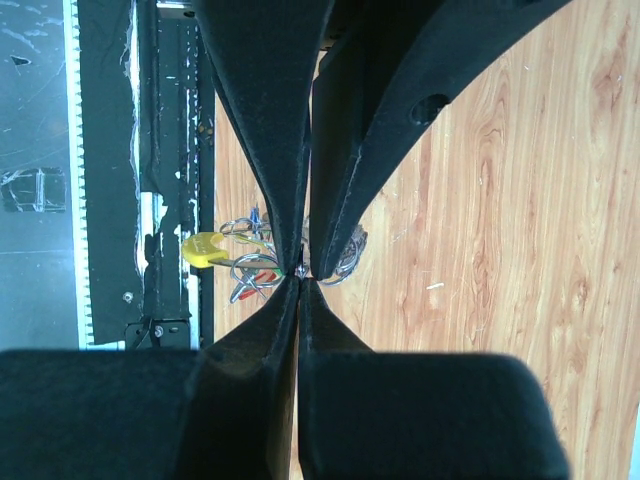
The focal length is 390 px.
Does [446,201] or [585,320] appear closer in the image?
[446,201]

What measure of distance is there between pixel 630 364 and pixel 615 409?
8.0cm

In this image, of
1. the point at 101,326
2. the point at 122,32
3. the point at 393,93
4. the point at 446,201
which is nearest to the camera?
the point at 393,93

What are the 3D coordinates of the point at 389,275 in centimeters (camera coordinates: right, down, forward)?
(9.6, 5.0, 51.5)

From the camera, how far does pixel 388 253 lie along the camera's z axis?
0.51 metres

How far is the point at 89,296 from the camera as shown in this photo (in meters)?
0.43

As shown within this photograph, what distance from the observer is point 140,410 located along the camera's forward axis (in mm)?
31

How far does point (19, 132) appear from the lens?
39.2 centimetres

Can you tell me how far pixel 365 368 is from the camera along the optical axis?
0.108ft

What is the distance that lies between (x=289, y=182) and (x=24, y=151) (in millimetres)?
424

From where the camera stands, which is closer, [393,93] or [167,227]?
[393,93]

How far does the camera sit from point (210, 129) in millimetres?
440

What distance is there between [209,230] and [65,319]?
18.5 centimetres

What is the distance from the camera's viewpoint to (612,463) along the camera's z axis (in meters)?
0.66

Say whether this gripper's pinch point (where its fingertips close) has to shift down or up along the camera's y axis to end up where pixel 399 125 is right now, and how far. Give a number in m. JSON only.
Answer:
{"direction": "up", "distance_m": 0.044}

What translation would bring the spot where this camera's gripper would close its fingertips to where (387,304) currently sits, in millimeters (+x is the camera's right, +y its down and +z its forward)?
(101, 70, 371)

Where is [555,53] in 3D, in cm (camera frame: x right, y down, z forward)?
(33.1, -25.5, 53.4)

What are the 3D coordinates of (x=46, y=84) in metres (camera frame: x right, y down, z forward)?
(-0.276, -0.156, 0.393)

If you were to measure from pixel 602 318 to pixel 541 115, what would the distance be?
0.34m

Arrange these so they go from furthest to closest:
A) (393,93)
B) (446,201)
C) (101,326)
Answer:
1. (446,201)
2. (101,326)
3. (393,93)

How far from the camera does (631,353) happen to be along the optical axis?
2.101 feet

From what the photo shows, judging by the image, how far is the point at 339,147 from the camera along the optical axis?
3.94 inches

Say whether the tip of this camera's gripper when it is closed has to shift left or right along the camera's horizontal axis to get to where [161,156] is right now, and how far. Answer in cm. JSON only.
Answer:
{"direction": "left", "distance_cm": 16.6}

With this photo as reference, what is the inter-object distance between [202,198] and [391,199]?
0.23 meters

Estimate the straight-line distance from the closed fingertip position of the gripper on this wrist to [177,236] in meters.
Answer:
0.33

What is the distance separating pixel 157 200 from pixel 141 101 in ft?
0.35

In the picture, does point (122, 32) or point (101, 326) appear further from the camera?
point (101, 326)
